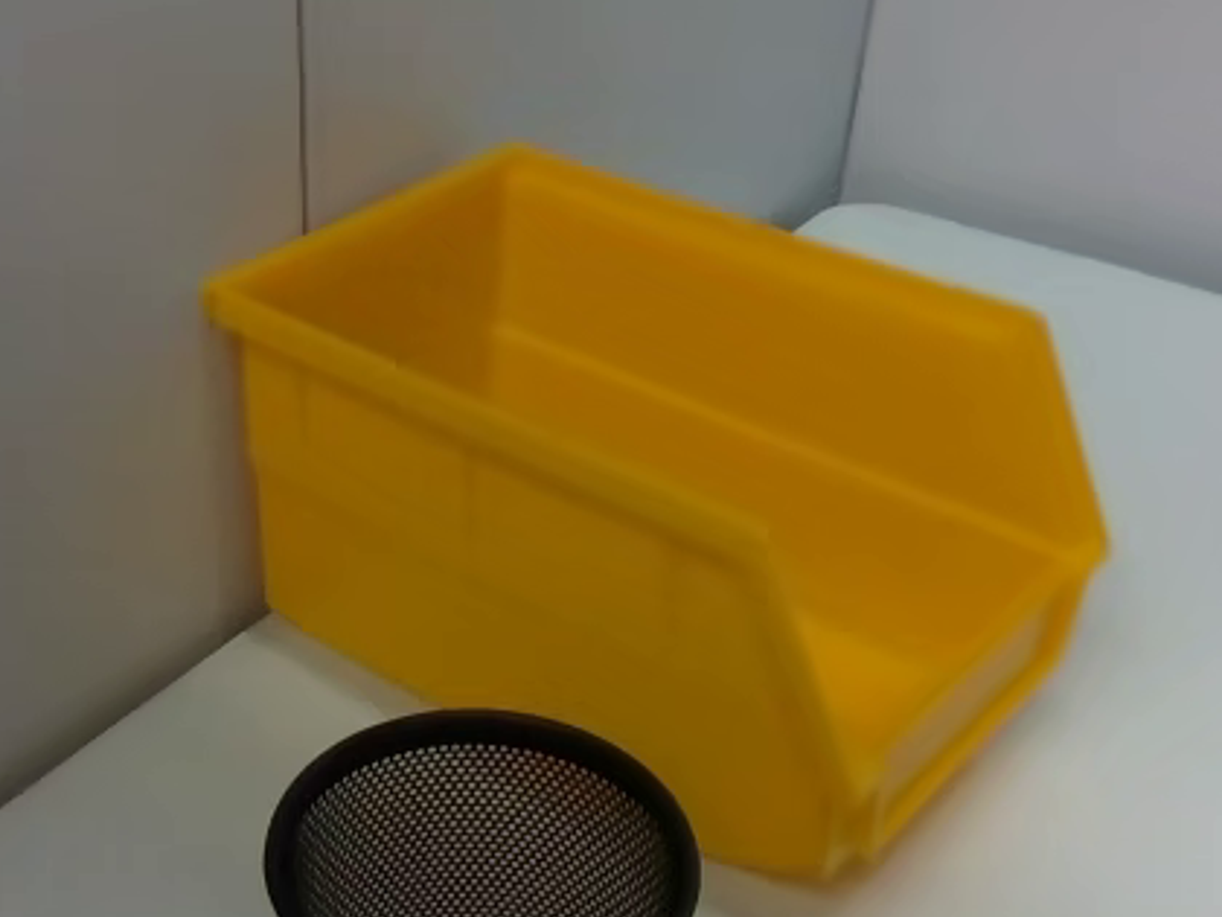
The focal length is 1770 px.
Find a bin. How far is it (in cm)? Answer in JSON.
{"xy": [632, 569], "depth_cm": 43.4}
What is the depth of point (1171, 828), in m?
0.49
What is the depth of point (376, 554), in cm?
50.7
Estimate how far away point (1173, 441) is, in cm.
65.4
